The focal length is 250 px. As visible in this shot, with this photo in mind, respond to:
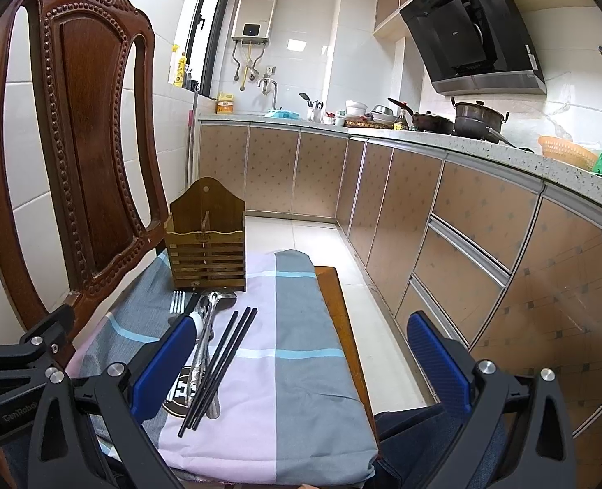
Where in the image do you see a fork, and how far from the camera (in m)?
[177, 301], 0.417 m

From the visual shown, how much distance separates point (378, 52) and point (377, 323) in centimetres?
209.7

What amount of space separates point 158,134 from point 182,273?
3.317 ft

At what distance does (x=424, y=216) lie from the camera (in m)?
0.84

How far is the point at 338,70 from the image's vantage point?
5.634ft

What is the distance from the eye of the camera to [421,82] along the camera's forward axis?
5.229ft

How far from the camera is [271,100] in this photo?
2045mm

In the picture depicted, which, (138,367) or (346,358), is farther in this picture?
(346,358)

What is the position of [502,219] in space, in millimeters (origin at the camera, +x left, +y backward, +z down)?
(-493, -475, -60)

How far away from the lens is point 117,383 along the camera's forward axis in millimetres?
53

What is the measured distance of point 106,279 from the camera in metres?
0.31

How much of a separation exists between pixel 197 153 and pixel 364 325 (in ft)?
5.38

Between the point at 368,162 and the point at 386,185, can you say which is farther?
the point at 368,162

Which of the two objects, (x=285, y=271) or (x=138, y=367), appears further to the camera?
(x=285, y=271)

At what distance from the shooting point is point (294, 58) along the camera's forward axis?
1880 millimetres

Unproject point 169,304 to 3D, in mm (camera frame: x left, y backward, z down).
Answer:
(236, -405, 109)

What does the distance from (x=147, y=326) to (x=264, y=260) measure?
0.974ft

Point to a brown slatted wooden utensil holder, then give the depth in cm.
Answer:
(206, 246), 41.0 cm

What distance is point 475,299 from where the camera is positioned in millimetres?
554
